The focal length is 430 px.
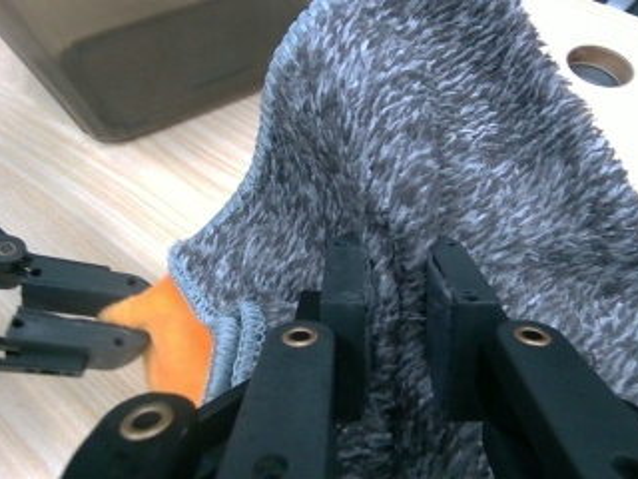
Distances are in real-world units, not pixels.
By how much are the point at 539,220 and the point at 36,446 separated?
223 millimetres

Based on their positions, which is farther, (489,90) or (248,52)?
(248,52)

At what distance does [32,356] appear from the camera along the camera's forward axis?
5.42 inches

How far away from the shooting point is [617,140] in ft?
0.901

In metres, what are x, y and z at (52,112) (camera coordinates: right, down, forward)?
(-0.179, -0.086, 0.307)

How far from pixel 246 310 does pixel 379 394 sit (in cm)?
3.4

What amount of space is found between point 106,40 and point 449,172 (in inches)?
8.18

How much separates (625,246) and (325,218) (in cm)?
8.8

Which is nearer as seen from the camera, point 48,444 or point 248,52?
point 48,444

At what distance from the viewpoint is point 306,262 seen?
10.2 centimetres

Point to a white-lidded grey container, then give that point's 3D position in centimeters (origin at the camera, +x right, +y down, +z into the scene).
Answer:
(134, 48), at (-10.0, -10.4, 24.3)

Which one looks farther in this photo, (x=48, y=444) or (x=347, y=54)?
(x=48, y=444)

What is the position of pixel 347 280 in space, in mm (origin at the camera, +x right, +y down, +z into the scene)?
(5, 8, 80)

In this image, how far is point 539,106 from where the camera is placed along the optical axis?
118mm

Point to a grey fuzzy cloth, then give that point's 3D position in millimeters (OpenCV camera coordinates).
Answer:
(491, 150), at (49, -25, 119)

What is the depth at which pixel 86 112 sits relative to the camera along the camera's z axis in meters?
0.264

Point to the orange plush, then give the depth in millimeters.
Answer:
(178, 340), 125 millimeters

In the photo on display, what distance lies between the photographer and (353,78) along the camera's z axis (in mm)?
95

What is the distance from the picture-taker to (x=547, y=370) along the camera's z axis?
0.195ft

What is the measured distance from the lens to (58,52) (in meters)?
0.229
